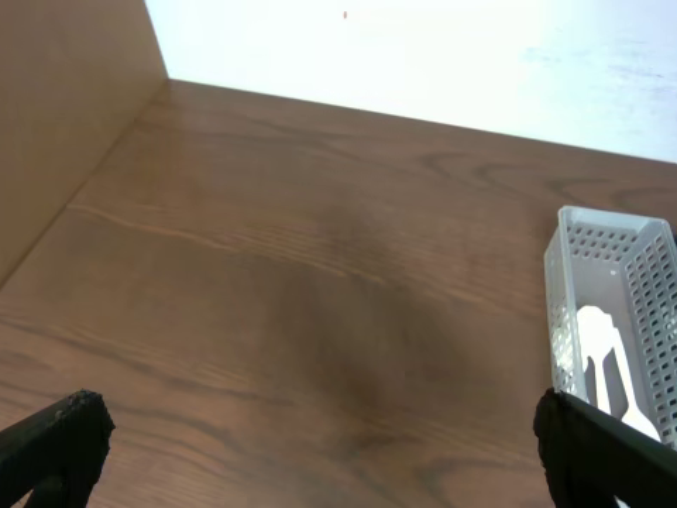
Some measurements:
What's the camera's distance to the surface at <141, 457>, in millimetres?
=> 483 millimetres
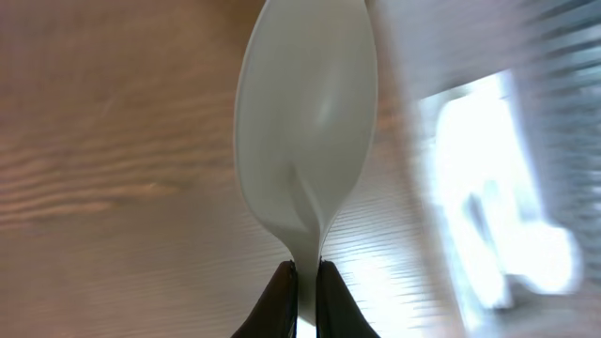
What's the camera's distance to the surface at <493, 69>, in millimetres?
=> 235 millimetres
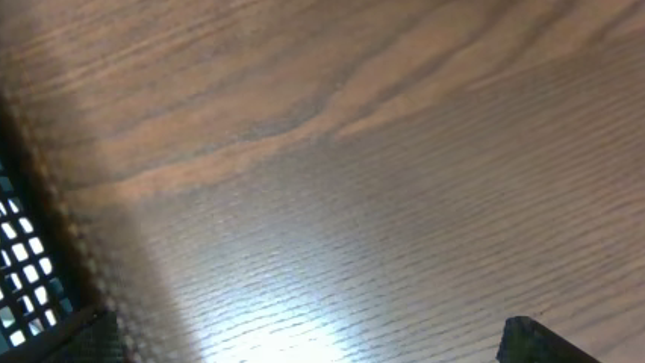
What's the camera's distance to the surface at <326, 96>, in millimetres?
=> 269 millimetres
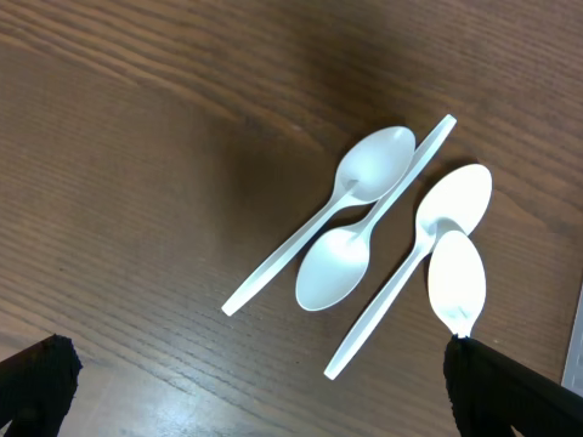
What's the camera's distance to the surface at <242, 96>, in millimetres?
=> 273 millimetres
